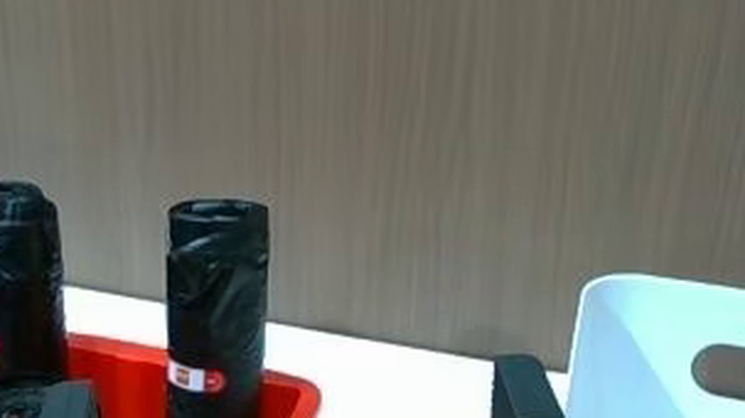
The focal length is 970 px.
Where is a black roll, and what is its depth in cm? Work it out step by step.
Pixel: (215, 234)
Endpoints: (171, 375), (260, 376)
Size in pixels = √((260 − 171)² + (376 − 375)²) = 89 px
True size ≈ 4.0 cm
Depth = focal length × true size / size in pixels = 970 × 4.0 / 89 = 43.6 cm
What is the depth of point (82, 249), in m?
0.696
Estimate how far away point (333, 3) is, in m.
0.581
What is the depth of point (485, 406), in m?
0.572
